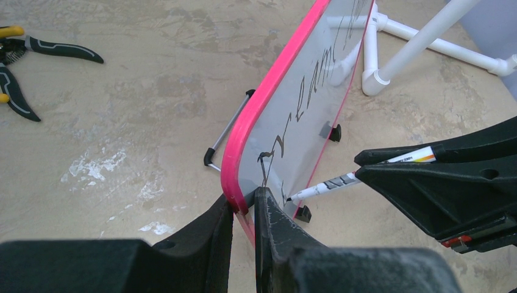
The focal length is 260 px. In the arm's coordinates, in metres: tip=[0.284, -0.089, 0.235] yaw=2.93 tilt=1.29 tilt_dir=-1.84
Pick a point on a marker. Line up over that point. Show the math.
Marker: pixel (422, 155)
Going straight down, the gripper lands at: (248, 191)
Gap right in the picture ≈ 0.126 m
Gap up in the picture ≈ 0.034 m
Picture right, in the arm's axes = (cos(yaw), sin(yaw)) = (cos(2.93), sin(2.93)) = (-0.978, 0.210)
Picture up, in the arm's axes = (-sin(yaw), cos(yaw)) = (-0.210, -0.978)
Move = gap right × picture right + gap up × picture up = 0.126 × (-0.978, 0.210) + 0.034 × (-0.210, -0.978) = (-0.130, -0.007) m
Goal = tip + move = (0.284, -0.089) + (-0.130, -0.007) = (0.154, -0.096) m
Distance to move = √((-0.130)² + (-0.007)²) = 0.130 m
Lined up before the move (within 0.02 m)? 0.130 ≥ 0.02, so no
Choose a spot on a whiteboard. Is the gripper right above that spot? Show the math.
Whiteboard: pixel (280, 131)
Going straight down, the gripper lands at: (248, 191)
Gap right in the picture ≈ 0.016 m
Gap up in the picture ≈ 0.033 m
Picture right, in the arm's axes = (cos(yaw), sin(yaw)) = (cos(2.93), sin(2.93)) = (-0.978, 0.210)
Picture up, in the arm's axes = (-sin(yaw), cos(yaw)) = (-0.210, -0.978)
Move = gap right × picture right + gap up × picture up = 0.016 × (-0.978, 0.210) + 0.033 × (-0.210, -0.978) = (-0.023, -0.029) m
Goal = tip + move = (0.284, -0.089) + (-0.023, -0.029) = (0.261, -0.118) m
Distance to move = √((-0.023)² + (-0.029)²) = 0.037 m
Lined up (within 0.02 m)? 0.037 ≥ 0.02, so no
